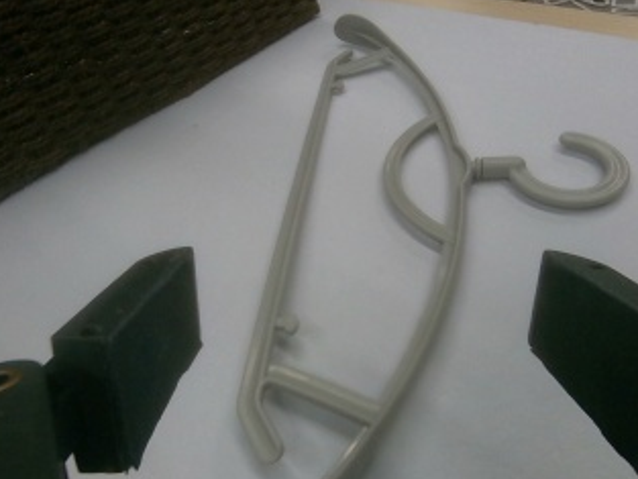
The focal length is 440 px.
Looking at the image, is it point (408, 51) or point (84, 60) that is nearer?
point (84, 60)

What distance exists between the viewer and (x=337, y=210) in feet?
0.86

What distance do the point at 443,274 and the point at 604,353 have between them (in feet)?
0.46

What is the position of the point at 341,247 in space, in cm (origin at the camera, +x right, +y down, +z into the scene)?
(1.2, 0.4, 24.4)

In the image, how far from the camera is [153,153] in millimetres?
336

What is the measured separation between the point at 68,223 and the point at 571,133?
32.7 cm

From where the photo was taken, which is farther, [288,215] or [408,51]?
[408,51]

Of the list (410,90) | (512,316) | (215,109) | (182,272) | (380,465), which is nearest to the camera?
(182,272)

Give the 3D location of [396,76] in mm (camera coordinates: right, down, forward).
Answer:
(63, -133, 361)

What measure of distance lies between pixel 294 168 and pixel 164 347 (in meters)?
0.23

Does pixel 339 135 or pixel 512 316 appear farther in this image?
pixel 339 135

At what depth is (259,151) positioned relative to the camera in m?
0.32

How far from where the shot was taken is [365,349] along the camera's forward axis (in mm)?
199

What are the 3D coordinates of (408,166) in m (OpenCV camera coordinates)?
(0.057, -0.047, 0.281)

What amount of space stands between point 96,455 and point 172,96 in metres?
0.36

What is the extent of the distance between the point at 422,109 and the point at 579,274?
0.858ft

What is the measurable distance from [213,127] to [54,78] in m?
0.11

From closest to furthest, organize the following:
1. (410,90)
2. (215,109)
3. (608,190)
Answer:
(608,190) < (410,90) < (215,109)

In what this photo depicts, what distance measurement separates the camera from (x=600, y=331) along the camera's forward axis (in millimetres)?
79

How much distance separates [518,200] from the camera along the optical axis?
0.25 meters

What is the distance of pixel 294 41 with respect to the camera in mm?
439

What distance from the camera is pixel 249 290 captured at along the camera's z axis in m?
0.23

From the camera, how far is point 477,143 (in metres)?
0.29
